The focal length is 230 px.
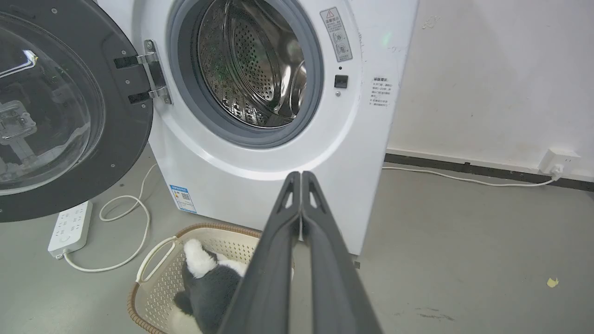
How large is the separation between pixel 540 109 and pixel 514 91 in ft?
0.395

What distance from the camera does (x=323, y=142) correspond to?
1.540 feet

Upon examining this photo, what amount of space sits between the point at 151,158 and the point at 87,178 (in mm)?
663

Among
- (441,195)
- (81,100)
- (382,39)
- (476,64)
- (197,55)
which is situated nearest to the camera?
(382,39)

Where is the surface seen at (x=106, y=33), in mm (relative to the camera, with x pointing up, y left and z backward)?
(239, 345, -401)

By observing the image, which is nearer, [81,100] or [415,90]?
[81,100]

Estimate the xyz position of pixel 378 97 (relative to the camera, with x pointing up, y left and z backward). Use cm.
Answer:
(10.9, -13.6, -37.1)

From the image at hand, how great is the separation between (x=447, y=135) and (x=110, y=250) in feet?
4.005

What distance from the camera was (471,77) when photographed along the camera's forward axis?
2.460 feet

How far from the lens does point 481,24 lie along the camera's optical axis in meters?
0.671

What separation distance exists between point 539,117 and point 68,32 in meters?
1.296

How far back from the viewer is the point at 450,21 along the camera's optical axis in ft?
2.266

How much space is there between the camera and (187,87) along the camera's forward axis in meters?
0.512

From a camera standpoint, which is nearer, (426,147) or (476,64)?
(476,64)

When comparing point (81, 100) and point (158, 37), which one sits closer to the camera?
point (81, 100)

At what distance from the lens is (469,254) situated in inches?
24.92

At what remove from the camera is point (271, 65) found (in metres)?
0.784

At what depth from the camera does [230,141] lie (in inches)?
21.80

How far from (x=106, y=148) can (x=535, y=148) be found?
4.397 feet

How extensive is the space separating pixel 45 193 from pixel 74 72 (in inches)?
10.00

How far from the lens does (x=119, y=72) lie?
1.439ft

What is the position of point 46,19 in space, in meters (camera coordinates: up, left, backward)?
(0.235, 0.405, -0.341)

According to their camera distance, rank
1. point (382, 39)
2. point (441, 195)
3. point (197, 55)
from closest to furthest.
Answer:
1. point (382, 39)
2. point (197, 55)
3. point (441, 195)
